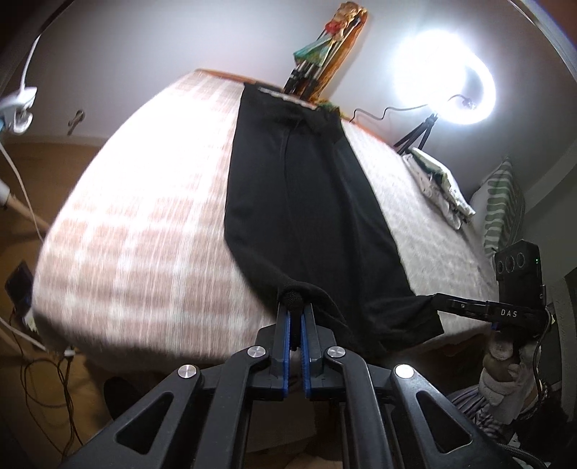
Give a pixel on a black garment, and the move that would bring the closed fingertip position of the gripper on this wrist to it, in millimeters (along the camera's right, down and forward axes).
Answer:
(303, 202), offset (16, -89, 123)

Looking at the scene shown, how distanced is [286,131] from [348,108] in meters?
0.38

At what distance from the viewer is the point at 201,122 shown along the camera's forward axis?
265 millimetres

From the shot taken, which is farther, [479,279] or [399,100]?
[399,100]

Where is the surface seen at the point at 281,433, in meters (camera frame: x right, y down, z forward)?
(-0.020, 0.435, 0.391)

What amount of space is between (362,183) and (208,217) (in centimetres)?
25.9

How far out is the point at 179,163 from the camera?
21.1 cm

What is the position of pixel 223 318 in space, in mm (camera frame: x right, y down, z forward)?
(-50, 51, 155)

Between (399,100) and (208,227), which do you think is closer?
(208,227)

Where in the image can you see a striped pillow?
(501, 206)

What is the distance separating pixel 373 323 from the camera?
7.98 inches

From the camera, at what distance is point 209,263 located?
0.564 feet

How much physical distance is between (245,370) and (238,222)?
0.15 metres

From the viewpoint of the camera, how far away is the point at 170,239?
16.7 cm

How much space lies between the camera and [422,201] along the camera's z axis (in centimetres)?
47.6

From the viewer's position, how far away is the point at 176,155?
215 mm

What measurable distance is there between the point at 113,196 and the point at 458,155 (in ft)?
3.54

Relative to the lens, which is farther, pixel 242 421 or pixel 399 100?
pixel 399 100

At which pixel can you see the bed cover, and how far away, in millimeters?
(144, 224), 162 millimeters

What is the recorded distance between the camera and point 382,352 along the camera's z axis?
199 mm

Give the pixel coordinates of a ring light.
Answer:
(447, 76)
